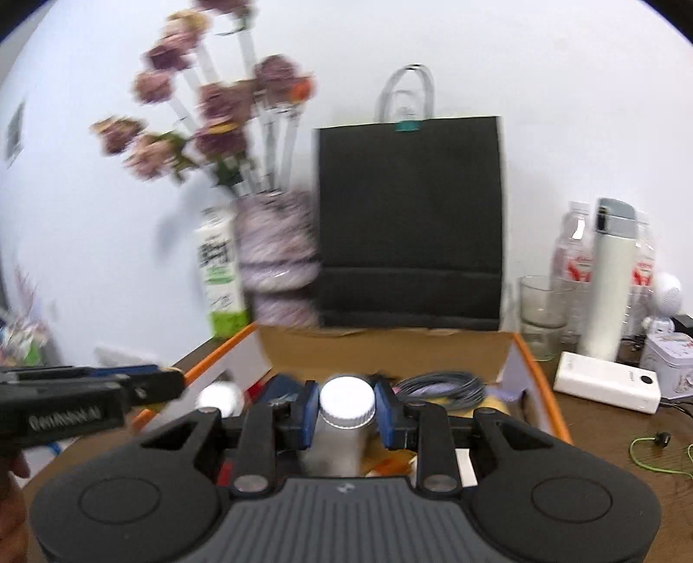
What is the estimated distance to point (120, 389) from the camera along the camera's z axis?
0.099 meters

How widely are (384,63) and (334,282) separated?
37.8 cm

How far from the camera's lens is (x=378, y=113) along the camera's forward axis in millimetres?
445

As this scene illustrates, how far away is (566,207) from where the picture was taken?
0.408 m

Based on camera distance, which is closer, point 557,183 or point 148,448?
point 148,448

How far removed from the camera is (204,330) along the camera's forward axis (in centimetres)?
71.0

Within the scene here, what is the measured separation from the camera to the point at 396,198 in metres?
0.393

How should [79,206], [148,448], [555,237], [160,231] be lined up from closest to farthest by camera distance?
[148,448] → [555,237] → [160,231] → [79,206]

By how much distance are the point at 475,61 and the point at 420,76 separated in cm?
9.8

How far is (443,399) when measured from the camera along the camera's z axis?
0.809 feet

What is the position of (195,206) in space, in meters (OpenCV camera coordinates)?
(-0.323, -0.225, 0.606)

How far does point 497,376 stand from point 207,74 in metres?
0.757

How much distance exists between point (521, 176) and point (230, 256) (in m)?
0.489

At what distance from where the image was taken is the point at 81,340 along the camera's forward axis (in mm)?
978

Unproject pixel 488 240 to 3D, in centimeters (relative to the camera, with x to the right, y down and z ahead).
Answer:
(17.3, -8.8, 36.0)

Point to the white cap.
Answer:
(347, 401)

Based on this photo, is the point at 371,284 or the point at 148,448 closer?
the point at 148,448

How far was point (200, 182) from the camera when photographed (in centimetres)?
58.4

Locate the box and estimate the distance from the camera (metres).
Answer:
(537,373), 0.246 metres
